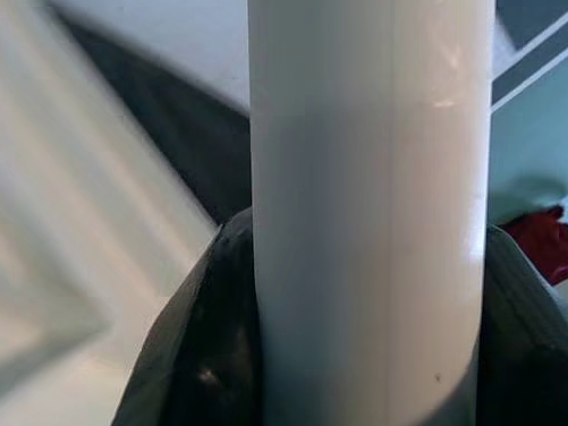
Prompt: Kindly provide the distance between the surface at (238, 290) and the surface at (77, 350).
Response: approx 189 millimetres

Prompt: What distance separates the surface at (260, 305) from the camera?
Response: 64 millimetres or so.

Prompt: is the surface at (77, 350) closer than 100 millimetres to the camera
Return a boolean.
Response: false

